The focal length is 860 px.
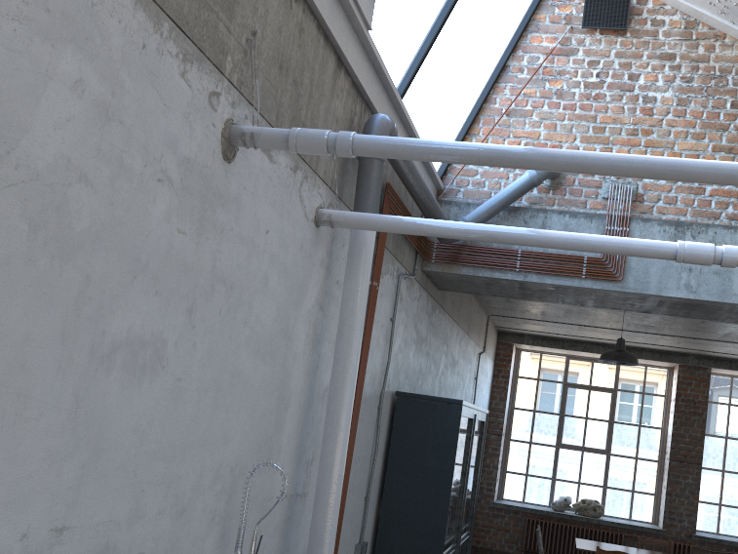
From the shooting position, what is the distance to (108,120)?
267cm

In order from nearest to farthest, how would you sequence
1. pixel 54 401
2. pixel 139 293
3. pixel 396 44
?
pixel 54 401 → pixel 139 293 → pixel 396 44

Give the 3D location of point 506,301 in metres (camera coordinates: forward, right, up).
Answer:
(12.15, 1.94, -0.35)

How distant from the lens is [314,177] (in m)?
4.62

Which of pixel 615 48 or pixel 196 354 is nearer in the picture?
pixel 196 354

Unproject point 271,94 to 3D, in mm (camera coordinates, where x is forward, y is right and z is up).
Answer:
(3919, -436, 819)

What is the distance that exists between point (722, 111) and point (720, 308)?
1.74 metres

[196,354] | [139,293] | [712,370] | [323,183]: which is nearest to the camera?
[139,293]

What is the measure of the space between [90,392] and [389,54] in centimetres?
365

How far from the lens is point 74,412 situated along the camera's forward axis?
2645mm

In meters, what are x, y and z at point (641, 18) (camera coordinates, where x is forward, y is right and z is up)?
(7.91, 2.50, 2.37)

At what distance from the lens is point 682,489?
14687 millimetres

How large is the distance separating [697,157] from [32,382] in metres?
6.55

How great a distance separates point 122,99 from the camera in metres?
2.73

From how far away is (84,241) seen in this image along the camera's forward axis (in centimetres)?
261

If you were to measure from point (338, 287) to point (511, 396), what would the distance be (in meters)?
11.6

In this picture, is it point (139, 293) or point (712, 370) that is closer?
point (139, 293)

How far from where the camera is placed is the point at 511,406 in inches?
642

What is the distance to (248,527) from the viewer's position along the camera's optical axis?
420 centimetres

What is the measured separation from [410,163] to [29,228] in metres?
3.65

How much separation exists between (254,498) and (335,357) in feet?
3.07

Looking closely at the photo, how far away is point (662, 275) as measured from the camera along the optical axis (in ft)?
24.1
